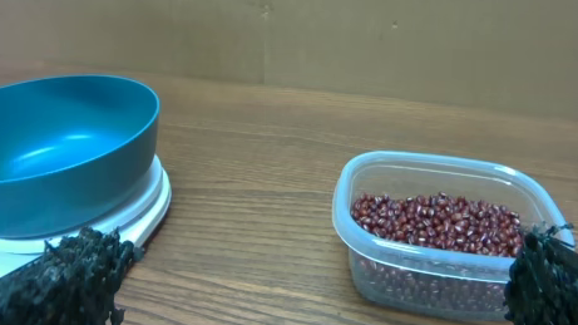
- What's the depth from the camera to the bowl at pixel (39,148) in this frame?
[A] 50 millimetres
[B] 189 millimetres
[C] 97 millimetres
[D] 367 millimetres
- D
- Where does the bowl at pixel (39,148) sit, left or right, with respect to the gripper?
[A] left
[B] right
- A
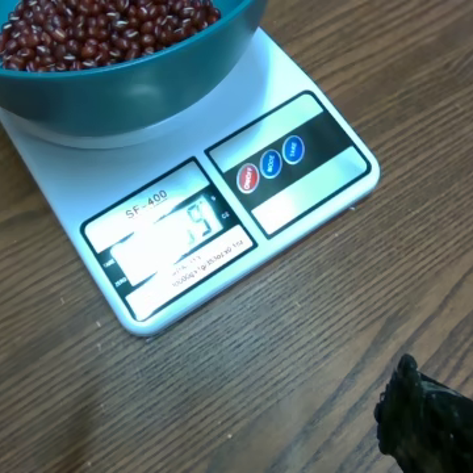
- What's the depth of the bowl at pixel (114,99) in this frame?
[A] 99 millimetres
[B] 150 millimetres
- B
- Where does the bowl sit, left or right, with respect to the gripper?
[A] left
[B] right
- A
